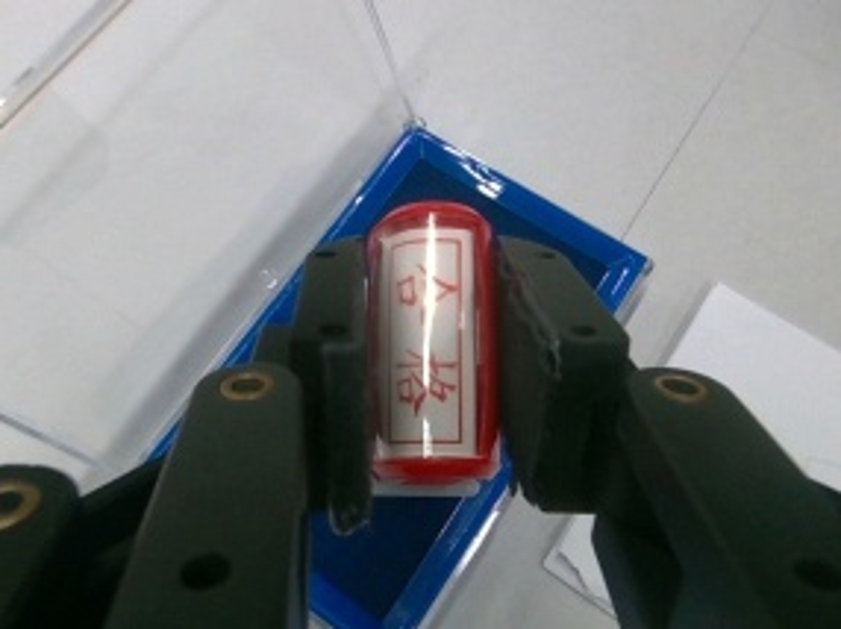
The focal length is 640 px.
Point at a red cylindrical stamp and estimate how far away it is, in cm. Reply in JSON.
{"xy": [430, 242], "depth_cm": 10.5}
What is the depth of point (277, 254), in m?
0.20
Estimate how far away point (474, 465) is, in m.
0.10
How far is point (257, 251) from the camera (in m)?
0.20
